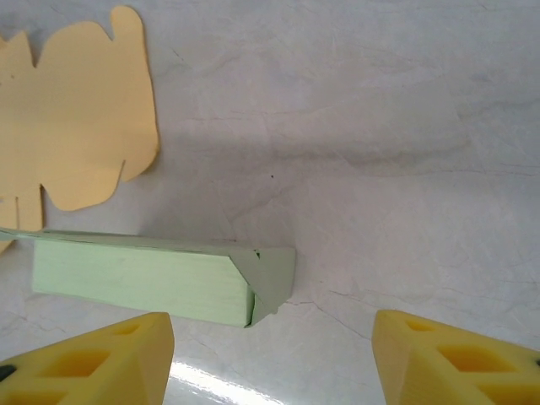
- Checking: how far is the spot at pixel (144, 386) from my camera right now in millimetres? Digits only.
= 75
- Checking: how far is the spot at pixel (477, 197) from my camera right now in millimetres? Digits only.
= 244
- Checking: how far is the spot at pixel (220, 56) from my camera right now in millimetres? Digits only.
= 321
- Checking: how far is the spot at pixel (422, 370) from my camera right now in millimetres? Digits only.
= 65
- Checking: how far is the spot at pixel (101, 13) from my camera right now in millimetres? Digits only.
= 371
